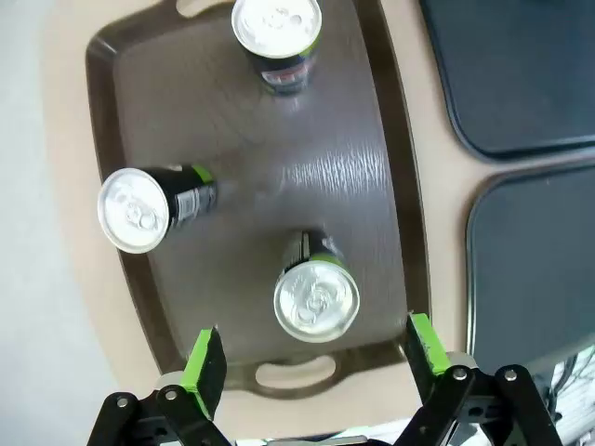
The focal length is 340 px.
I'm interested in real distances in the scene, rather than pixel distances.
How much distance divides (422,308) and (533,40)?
324mm

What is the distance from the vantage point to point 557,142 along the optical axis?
11.47 inches

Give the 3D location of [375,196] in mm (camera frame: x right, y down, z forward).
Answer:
(72, -29, 306)

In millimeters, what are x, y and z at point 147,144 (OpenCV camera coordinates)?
(-145, -80, 297)

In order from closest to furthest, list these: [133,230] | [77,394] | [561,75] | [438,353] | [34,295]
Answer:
1. [438,353]
2. [133,230]
3. [561,75]
4. [34,295]
5. [77,394]

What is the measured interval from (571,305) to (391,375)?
0.26 metres

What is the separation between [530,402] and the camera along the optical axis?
0.07 meters

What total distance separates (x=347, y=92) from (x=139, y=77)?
0.20 meters

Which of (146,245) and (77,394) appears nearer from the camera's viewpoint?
(146,245)

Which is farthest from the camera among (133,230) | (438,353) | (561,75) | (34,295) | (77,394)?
(77,394)

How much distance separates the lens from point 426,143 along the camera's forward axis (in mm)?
297

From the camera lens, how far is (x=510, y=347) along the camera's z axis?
34.1 cm

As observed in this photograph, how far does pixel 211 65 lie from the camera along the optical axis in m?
0.28

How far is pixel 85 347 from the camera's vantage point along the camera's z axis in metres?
0.35

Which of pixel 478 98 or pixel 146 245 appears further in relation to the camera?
pixel 478 98

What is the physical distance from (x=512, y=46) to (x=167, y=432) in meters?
0.42

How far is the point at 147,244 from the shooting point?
0.20 meters

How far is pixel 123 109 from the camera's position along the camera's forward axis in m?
0.29

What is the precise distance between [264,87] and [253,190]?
0.313 ft

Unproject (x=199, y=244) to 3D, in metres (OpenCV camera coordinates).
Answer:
(-0.095, 0.017, 0.317)

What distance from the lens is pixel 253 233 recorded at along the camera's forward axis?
0.31 m

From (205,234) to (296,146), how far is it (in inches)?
4.67

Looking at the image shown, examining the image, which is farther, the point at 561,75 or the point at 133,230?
the point at 561,75
